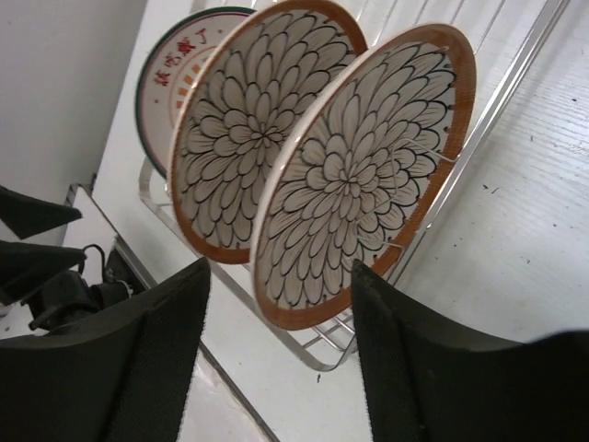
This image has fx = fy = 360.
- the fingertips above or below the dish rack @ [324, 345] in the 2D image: above
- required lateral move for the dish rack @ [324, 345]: right
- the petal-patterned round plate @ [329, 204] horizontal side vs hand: right
